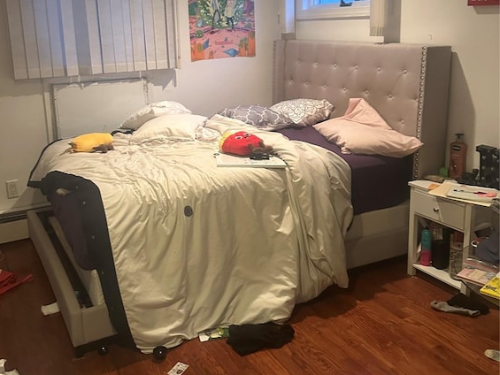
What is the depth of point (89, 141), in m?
3.213
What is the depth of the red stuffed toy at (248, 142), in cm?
284.6
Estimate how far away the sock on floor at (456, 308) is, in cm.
257.0
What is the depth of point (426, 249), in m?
2.914
